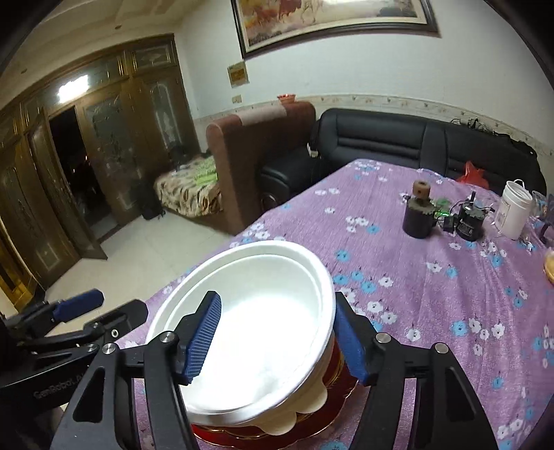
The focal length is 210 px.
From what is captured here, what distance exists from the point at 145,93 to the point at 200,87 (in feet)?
2.62

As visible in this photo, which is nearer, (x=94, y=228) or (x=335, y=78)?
(x=335, y=78)

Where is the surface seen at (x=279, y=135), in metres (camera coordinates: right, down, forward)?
(0.044, -0.735, 1.381)

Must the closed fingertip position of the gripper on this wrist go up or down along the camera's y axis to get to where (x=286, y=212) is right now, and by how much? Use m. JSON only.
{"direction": "up", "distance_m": 0.088}

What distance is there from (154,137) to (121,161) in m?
0.58

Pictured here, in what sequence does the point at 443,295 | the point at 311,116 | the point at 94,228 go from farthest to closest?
the point at 94,228, the point at 311,116, the point at 443,295

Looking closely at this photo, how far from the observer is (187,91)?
2431mm

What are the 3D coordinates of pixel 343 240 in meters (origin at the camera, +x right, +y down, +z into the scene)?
(0.114, 0.003, 0.334)

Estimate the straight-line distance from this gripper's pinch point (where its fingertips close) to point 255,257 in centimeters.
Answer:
4.9

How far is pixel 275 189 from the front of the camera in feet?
4.35

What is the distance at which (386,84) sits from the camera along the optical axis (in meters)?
1.08

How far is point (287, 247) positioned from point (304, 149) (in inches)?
61.48

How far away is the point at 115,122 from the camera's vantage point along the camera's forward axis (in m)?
1.84

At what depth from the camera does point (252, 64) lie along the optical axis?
5.390ft

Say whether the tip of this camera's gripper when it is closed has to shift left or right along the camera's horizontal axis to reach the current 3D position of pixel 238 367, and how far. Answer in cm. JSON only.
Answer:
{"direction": "left", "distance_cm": 2.6}

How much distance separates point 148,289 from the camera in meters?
1.42

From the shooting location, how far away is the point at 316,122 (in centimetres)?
148.2

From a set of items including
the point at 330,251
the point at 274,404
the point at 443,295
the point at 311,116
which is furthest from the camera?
the point at 311,116

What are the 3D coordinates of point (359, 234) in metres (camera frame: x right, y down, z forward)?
(0.146, -0.007, 0.342)

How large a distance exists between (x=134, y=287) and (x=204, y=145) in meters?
2.35

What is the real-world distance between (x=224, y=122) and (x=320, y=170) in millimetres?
717

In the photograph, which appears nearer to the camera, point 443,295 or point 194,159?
point 443,295

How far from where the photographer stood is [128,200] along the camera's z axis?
7.809 ft

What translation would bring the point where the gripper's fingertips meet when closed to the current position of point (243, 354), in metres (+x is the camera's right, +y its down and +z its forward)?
(-0.023, 0.048, 0.007)

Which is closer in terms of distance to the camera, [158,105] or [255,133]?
[255,133]

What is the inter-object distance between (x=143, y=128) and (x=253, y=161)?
2103 mm

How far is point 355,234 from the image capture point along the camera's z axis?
1.127 ft
